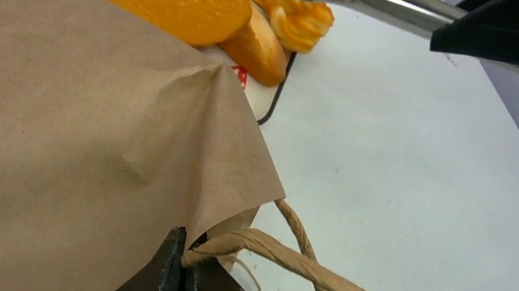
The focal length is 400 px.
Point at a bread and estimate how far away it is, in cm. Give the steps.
Pixel: (256, 49)
Endpoints: (245, 68), (275, 35)
Apparent size = sqrt((275 - 245)^2 + (68 - 35)^2) = 45 px
True size: about 4.9 cm
Distance from the camera = focal length * true size / apparent size = 400 * 4.9 / 45 = 43.6 cm
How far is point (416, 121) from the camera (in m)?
0.584
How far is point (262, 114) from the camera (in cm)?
46.0
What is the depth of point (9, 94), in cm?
23.9
